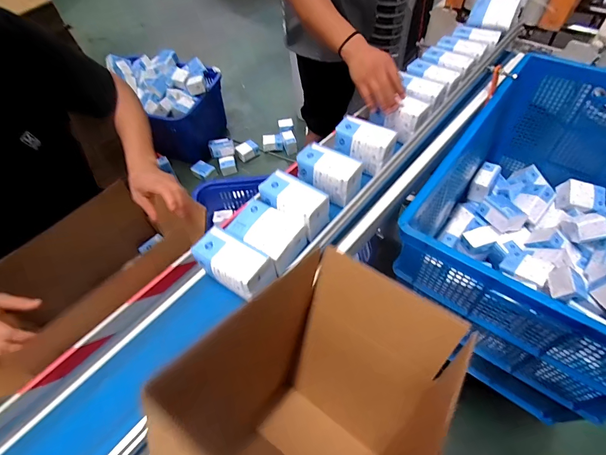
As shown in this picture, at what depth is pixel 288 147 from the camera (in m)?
1.945

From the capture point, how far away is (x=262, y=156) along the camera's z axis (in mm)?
2002

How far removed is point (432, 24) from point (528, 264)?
80.6 cm

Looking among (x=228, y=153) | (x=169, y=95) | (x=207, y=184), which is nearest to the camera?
(x=207, y=184)

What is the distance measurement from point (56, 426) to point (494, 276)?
76.7 centimetres

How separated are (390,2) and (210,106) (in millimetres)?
1009

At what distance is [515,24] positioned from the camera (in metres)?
0.942

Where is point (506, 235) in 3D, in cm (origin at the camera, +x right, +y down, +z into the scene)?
(65.0, 2.5, 108.7)

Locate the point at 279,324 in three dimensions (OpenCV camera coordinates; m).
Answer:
(-0.042, 0.176, 0.615)

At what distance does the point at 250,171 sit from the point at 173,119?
1.676ft

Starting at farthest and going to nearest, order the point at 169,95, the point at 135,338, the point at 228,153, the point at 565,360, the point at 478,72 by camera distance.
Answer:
the point at 228,153, the point at 169,95, the point at 478,72, the point at 565,360, the point at 135,338

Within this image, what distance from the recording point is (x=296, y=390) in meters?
0.742

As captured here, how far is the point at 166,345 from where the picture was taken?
648mm

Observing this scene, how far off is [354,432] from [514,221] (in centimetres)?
78.4

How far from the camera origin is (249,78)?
2.405 m

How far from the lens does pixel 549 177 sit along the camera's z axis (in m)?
1.203

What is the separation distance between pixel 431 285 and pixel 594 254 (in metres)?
0.607

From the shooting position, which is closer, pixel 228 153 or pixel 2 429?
pixel 2 429

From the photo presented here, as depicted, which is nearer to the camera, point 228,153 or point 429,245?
point 429,245

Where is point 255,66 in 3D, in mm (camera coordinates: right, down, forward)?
(-350, -1184, 2490)

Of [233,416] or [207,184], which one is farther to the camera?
[207,184]

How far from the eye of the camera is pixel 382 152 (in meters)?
0.688

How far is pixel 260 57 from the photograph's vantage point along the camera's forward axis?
2.538 m
